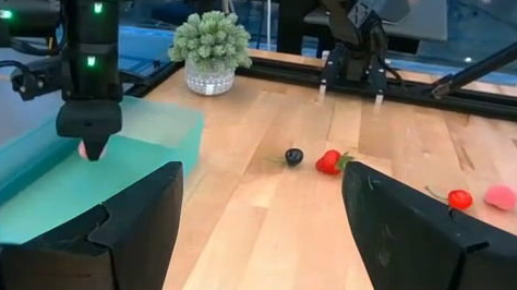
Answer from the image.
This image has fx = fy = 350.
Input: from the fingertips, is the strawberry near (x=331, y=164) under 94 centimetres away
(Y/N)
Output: Y
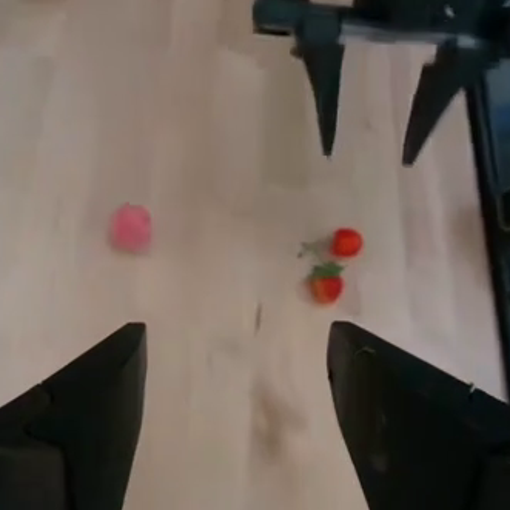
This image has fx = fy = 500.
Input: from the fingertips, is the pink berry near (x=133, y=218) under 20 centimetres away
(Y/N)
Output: N
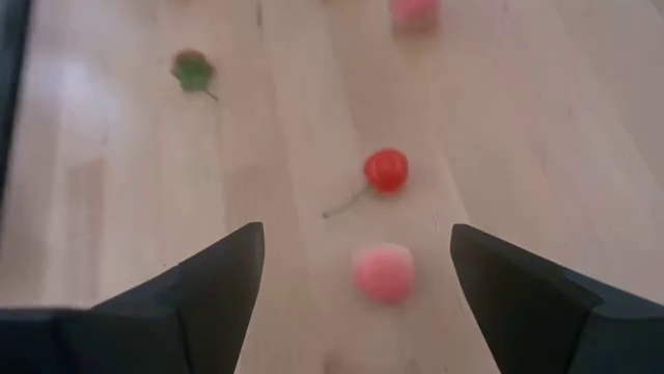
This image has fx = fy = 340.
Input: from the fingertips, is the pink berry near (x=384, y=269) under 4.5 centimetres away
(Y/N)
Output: N
